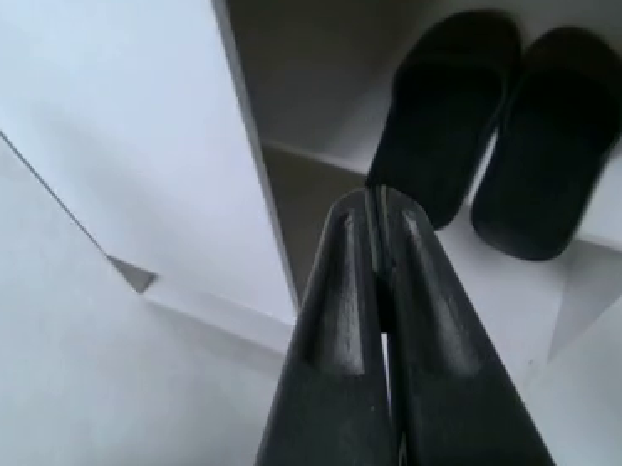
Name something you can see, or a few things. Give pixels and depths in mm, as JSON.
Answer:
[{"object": "black slippers", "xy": [505, 128], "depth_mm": 412}]

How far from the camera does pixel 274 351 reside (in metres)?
0.741

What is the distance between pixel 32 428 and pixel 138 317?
196 mm

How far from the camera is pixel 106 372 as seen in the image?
76.3 cm

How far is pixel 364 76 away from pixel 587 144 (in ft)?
0.666

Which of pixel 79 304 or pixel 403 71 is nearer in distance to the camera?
pixel 403 71

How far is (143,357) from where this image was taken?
76.3cm

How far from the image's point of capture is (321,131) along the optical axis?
47.1cm

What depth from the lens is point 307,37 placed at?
53.0cm

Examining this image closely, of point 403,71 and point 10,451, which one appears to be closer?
point 403,71

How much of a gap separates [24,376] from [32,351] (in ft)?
0.119

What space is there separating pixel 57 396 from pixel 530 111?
698 millimetres

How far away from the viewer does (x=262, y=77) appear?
51.8 centimetres

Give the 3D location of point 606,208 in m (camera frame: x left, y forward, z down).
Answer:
(-0.220, 0.398, -0.018)

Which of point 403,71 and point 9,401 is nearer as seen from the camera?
point 403,71

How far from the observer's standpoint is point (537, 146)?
39.4 centimetres

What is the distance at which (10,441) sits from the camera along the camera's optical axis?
741 millimetres

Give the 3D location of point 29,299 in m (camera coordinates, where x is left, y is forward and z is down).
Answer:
(0.424, 0.835, 0.100)
